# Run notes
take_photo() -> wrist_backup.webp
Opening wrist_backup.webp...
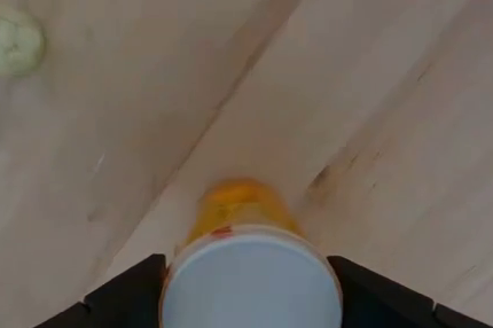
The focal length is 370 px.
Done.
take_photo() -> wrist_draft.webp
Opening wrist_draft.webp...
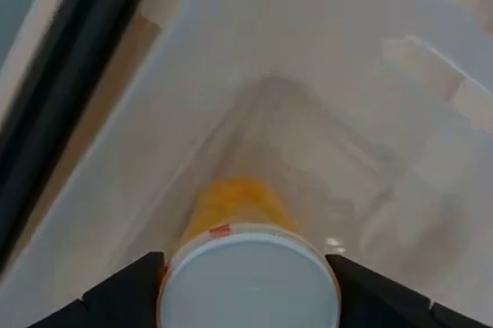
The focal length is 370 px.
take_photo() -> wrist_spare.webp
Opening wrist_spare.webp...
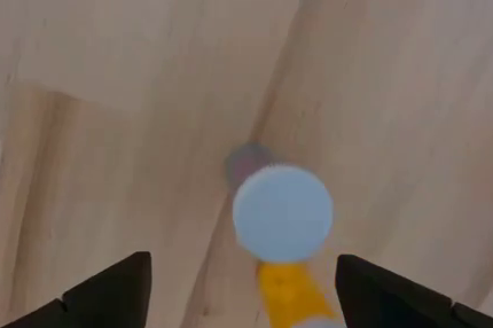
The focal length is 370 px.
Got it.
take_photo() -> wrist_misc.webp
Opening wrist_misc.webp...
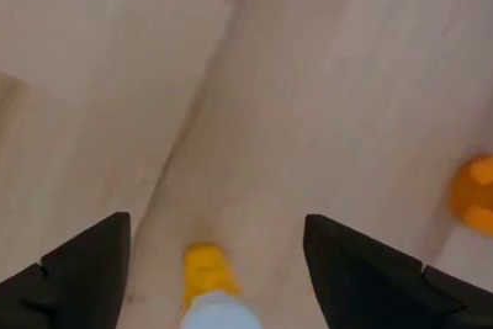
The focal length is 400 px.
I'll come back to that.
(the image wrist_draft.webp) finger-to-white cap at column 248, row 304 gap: 1.6cm
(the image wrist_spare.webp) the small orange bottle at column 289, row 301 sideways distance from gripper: Right by 1.6cm
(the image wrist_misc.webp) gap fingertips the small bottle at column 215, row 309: 2.9cm
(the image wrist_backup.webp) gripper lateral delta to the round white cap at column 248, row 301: Left by 0.2cm
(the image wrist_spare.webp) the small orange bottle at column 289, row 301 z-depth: 13.3cm
